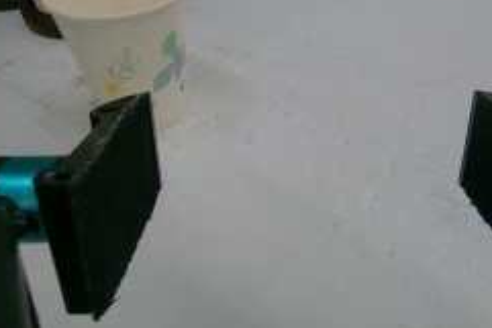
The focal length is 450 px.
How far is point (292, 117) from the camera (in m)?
0.276
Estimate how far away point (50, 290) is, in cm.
19.4
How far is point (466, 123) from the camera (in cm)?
26.8
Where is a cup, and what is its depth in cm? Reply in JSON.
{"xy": [121, 31], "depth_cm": 21.4}
